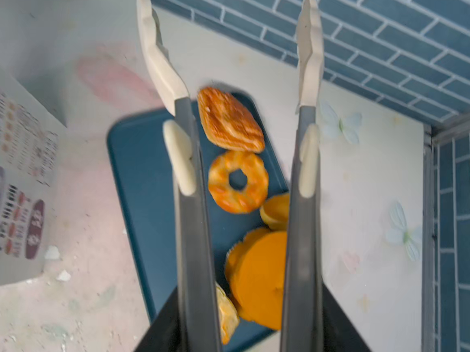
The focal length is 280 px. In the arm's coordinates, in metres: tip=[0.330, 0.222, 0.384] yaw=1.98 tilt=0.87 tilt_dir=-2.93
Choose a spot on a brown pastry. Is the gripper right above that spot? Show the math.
Brown pastry: pixel (232, 130)
Where the gripper would land: (187, 265)
Offset right in the image ≈ 0.056 m
Offset up in the image ≈ 0.195 m
Image right, in the arm's axes = (cos(yaw), sin(yaw)) = (cos(1.98), sin(1.98)) = (-0.398, 0.917)
Image up, in the arm's axes = (-sin(yaw), cos(yaw)) = (-0.917, -0.398)
Move = offset right × image right + offset up × image up = 0.056 × (-0.398, 0.917) + 0.195 × (-0.917, -0.398) = (-0.201, -0.026) m
Goal = tip + move = (0.330, 0.222) + (-0.201, -0.026) = (0.129, 0.196) m
Length of the move = √((-0.201)² + (-0.026)²) = 0.203 m
Lined up (within 0.02 m)? 0.203 ≥ 0.02, so no
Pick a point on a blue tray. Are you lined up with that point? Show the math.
Blue tray: pixel (135, 139)
Where the gripper would land: (187, 265)
Offset right in the image ≈ -0.104 m
Offset up in the image ≈ 0.189 m
Image right, in the arm's axes = (cos(yaw), sin(yaw)) = (cos(1.98), sin(1.98)) = (-0.398, 0.917)
Image up, in the arm's axes = (-sin(yaw), cos(yaw)) = (-0.917, -0.398)
Move = offset right × image right + offset up × image up = -0.104 × (-0.398, 0.917) + 0.189 × (-0.917, -0.398) = (-0.132, -0.171) m
Goal = tip + move = (0.330, 0.222) + (-0.132, -0.171) = (0.198, 0.051) m
Length of the move = √((-0.132)² + (-0.171)²) = 0.216 m
Lined up (within 0.02 m)? 0.216 ≥ 0.02, so no
